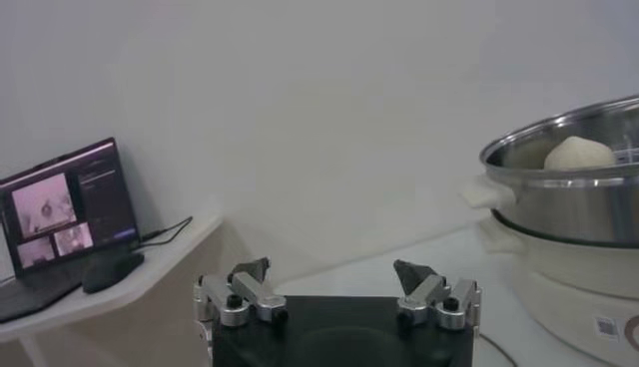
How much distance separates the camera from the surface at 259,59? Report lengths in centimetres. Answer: 68.5 centimetres
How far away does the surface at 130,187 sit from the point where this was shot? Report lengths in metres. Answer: 0.782 metres
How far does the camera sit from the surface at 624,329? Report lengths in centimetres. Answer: 31.1 centimetres
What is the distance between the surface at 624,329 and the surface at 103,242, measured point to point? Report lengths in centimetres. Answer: 90.6 centimetres
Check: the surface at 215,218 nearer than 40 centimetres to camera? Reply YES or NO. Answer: NO
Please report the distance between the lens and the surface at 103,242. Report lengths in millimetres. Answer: 752 millimetres
